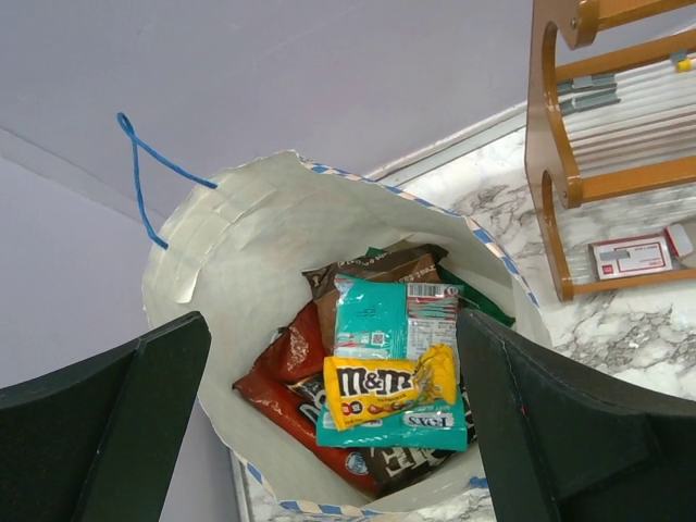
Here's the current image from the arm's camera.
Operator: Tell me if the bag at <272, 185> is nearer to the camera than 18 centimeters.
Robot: no
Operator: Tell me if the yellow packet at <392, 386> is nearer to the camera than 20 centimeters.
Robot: no
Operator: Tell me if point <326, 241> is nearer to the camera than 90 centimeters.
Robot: yes
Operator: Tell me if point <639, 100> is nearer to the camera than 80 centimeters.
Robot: yes
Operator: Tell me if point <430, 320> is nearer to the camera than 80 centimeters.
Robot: yes
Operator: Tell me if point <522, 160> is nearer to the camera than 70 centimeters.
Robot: yes
